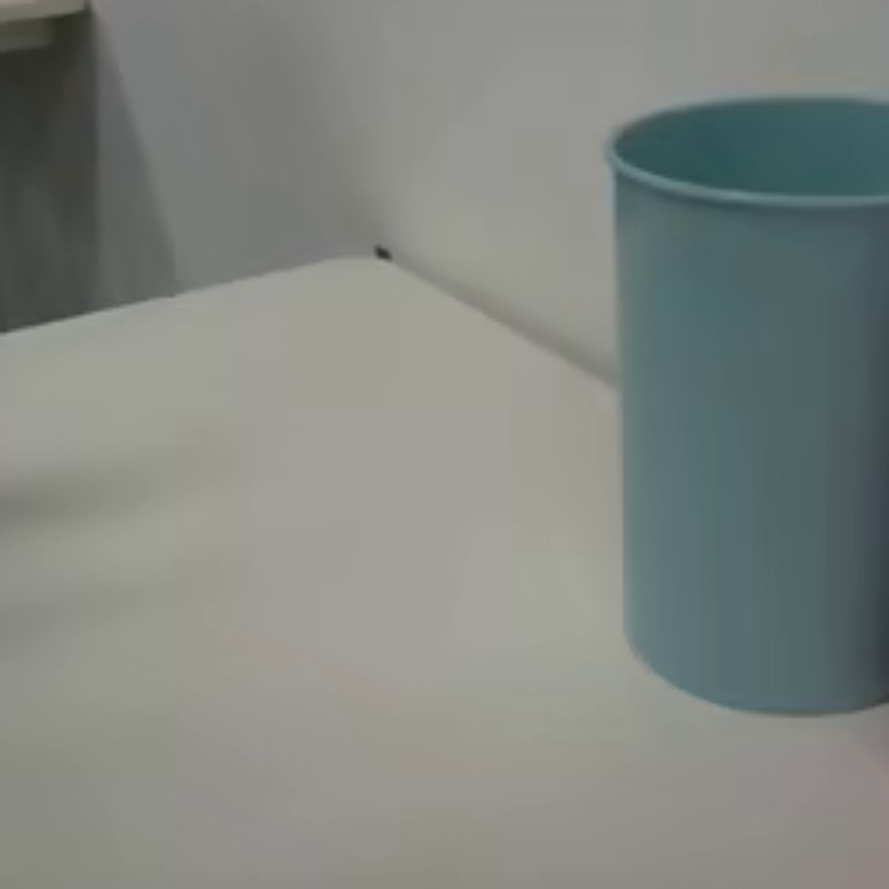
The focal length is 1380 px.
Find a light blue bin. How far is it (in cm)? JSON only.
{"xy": [778, 309], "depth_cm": 49.4}
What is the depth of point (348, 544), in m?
0.734
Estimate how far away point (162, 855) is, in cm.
53.1
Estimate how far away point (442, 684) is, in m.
0.623
